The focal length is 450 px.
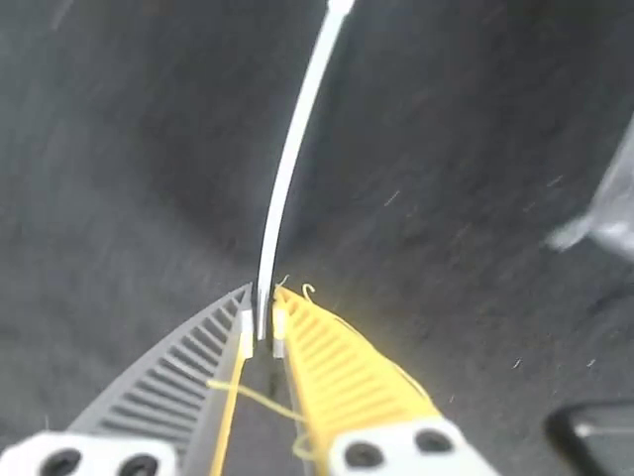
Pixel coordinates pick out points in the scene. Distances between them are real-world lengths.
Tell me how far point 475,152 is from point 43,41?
0.107m

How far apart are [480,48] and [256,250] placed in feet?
0.255

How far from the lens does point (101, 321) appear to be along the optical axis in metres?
0.134

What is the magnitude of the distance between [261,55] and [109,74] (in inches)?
1.36

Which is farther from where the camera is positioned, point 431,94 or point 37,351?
point 37,351

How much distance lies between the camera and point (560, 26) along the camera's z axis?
109mm

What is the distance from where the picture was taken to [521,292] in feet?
0.480

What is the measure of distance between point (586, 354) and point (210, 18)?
167 millimetres

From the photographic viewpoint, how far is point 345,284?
0.139m

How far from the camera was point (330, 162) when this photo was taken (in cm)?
11.8

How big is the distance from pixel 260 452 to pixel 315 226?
0.100m

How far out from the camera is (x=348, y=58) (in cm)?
10.7

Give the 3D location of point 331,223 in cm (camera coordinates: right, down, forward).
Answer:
(0.7, -0.3, 12.7)

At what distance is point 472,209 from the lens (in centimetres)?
12.9

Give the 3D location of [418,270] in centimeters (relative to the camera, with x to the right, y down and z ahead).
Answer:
(3.4, 1.1, 13.8)

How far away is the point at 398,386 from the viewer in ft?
0.301

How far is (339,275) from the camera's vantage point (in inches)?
5.38

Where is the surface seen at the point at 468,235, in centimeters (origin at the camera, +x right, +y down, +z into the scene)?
(4.7, 0.1, 13.3)

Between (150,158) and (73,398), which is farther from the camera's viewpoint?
(73,398)

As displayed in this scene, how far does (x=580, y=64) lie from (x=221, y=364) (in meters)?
0.114

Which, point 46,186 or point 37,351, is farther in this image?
point 37,351
